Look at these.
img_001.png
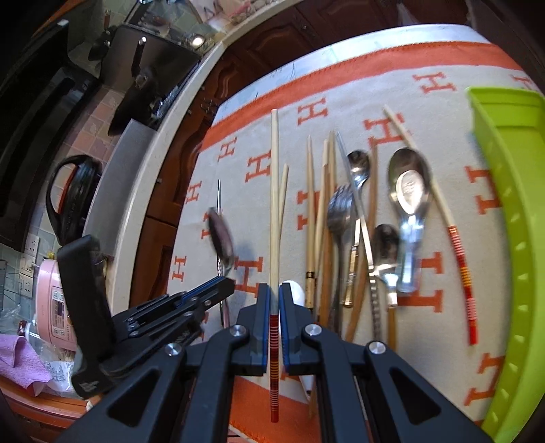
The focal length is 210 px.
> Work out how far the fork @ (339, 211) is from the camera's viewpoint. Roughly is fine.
approx. 17 cm
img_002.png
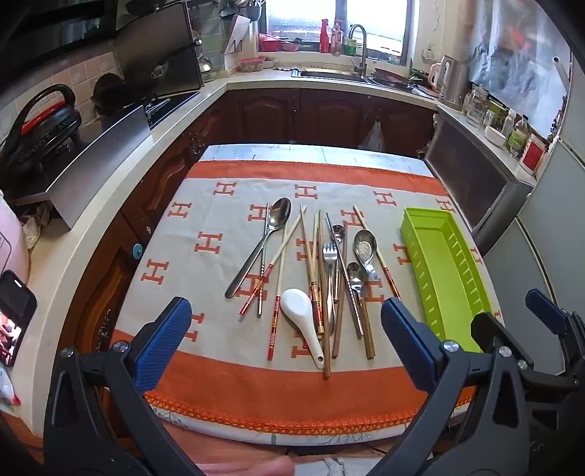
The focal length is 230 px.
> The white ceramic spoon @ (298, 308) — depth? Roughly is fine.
approx. 28 cm
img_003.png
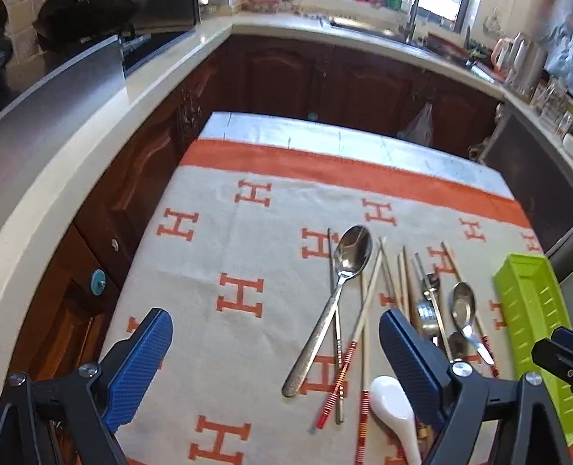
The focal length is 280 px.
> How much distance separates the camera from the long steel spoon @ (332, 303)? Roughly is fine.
approx. 29 cm
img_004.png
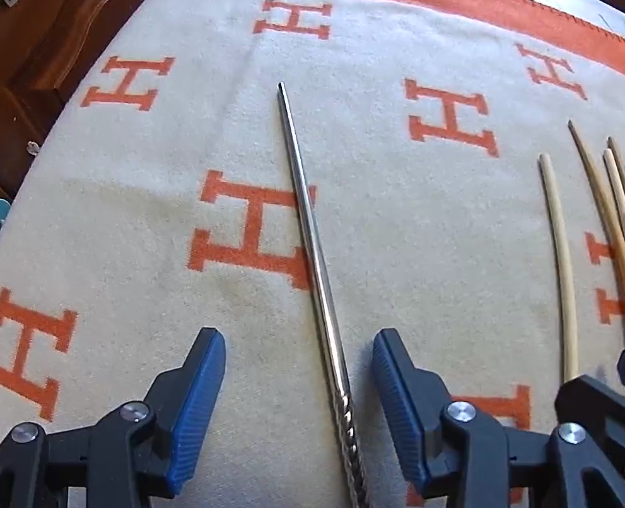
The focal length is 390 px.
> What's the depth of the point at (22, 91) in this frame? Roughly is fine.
approx. 22 cm
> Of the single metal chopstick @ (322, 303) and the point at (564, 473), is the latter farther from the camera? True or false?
false
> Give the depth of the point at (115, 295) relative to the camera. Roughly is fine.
approx. 13 cm
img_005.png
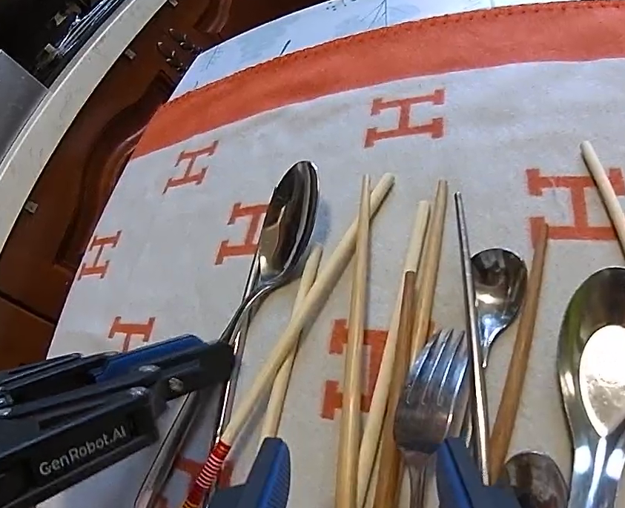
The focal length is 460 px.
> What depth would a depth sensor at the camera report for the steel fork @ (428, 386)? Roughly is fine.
approx. 15 cm
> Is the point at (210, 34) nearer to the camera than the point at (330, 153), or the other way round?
the point at (330, 153)
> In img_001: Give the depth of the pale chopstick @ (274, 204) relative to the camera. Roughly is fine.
approx. 14 cm
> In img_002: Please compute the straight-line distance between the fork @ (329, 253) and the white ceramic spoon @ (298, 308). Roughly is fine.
approx. 11 cm
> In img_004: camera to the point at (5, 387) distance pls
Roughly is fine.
approx. 11 cm
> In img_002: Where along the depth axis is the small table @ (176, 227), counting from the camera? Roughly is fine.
approx. 40 cm
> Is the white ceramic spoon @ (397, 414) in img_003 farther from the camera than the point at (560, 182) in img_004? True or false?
true
